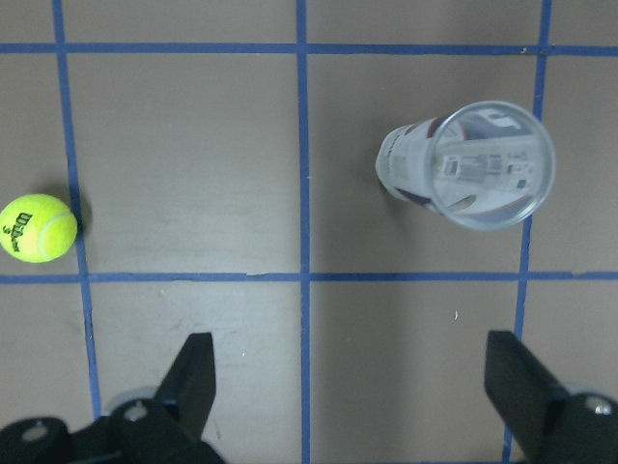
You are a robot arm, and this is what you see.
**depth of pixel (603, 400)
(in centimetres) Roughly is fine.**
10 centimetres.

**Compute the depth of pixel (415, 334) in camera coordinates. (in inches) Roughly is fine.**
20 inches.

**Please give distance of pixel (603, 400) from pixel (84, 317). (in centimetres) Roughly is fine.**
52 centimetres.

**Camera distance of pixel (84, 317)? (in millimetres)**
501 millimetres.

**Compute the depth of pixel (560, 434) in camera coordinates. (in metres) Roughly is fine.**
0.09 metres.

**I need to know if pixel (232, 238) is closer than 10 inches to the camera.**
No.

